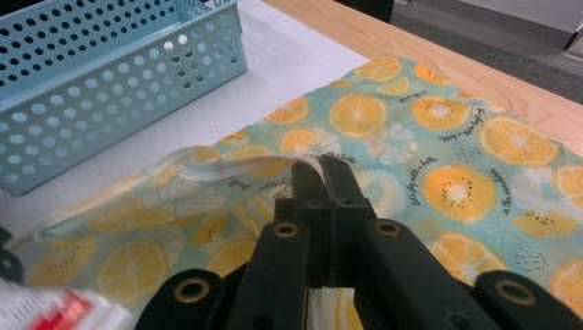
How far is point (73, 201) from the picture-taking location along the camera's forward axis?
0.885 feet

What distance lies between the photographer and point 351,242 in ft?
0.263

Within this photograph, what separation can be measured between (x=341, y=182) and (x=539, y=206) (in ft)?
0.614

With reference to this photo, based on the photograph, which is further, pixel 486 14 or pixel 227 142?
pixel 486 14

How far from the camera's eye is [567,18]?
119.4cm

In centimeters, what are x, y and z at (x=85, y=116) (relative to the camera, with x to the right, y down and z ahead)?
(-18.6, -4.4, 26.9)

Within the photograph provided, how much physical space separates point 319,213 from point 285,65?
30.2 cm

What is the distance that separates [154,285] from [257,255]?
0.183 metres

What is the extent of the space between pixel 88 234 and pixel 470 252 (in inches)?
11.10

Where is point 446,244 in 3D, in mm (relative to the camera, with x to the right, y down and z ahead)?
(103, 53, 198)

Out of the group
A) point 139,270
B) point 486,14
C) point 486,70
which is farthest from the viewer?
point 486,14

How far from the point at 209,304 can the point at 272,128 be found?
0.237 m

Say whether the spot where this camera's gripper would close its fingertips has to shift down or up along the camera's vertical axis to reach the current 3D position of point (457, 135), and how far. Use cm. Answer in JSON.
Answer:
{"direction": "up", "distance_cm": 3.0}

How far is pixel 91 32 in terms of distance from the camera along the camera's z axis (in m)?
0.397

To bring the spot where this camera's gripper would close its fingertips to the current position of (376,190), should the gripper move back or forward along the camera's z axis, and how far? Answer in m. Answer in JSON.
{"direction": "forward", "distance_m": 0.119}

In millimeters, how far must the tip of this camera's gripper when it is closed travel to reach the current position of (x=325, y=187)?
21

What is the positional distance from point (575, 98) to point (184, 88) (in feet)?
4.612

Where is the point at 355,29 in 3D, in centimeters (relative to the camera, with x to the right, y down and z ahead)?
(9.0, -18.9, 41.6)

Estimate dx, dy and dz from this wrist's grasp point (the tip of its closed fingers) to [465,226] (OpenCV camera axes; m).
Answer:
(0.111, 0.036, 0.092)

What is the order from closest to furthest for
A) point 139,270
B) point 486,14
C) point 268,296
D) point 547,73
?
point 268,296 → point 139,270 → point 547,73 → point 486,14

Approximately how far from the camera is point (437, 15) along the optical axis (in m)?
1.538

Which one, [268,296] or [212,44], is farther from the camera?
[212,44]

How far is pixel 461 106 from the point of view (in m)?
0.257

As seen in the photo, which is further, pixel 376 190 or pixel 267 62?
pixel 267 62

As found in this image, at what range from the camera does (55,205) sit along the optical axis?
27.0 centimetres

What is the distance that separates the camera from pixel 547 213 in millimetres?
197

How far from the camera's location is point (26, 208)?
27.2 cm
